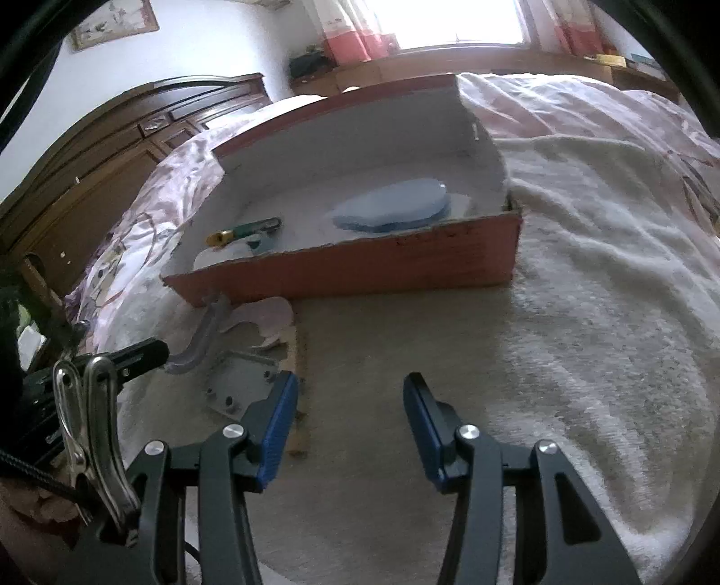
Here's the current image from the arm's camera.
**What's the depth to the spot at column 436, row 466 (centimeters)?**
6.7cm

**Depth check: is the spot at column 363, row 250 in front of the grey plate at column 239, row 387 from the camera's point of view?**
yes

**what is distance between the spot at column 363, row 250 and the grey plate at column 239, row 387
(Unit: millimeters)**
119mm

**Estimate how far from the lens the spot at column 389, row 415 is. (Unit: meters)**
0.131m

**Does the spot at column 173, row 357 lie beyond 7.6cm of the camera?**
yes

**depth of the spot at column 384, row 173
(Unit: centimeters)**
25.1cm

